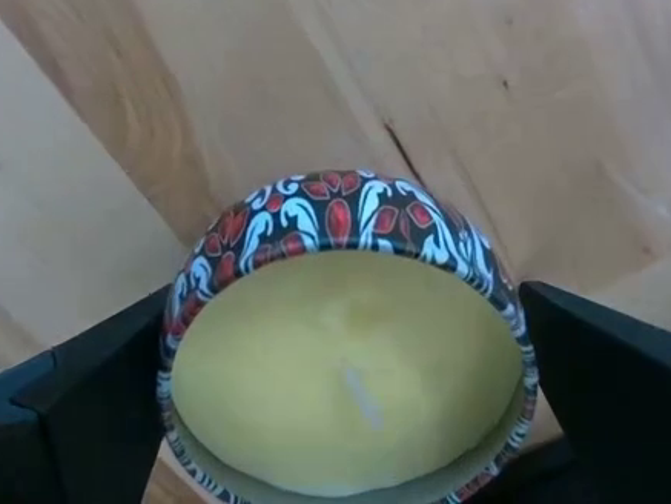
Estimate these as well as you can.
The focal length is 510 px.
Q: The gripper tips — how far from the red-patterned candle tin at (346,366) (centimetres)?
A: 1.3
